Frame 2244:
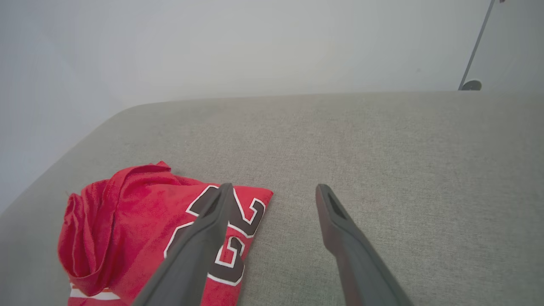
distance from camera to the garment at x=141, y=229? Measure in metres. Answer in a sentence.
Relative to the camera, the garment at x=141, y=229 sits at a depth of 0.207 m.
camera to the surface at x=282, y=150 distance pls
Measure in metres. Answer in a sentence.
Looking through the camera, the surface at x=282, y=150 is about 0.303 m away.
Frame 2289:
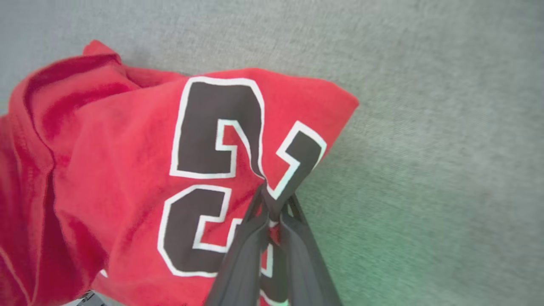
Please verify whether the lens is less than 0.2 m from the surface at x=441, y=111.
Yes.
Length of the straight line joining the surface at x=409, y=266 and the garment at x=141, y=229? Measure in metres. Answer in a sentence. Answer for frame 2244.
A string stretched from the surface at x=409, y=266 to the garment at x=141, y=229 would measure 0.250 m.
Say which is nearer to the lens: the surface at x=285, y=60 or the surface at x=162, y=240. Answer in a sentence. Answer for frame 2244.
Of the surface at x=285, y=60 and the surface at x=162, y=240, nearest the camera position is the surface at x=162, y=240.
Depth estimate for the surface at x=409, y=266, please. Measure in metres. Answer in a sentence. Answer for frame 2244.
The image puts the surface at x=409, y=266 at a depth of 0.175 m.
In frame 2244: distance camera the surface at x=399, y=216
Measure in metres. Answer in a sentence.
Along the camera's viewing axis, the surface at x=399, y=216 is 0.204 m out.
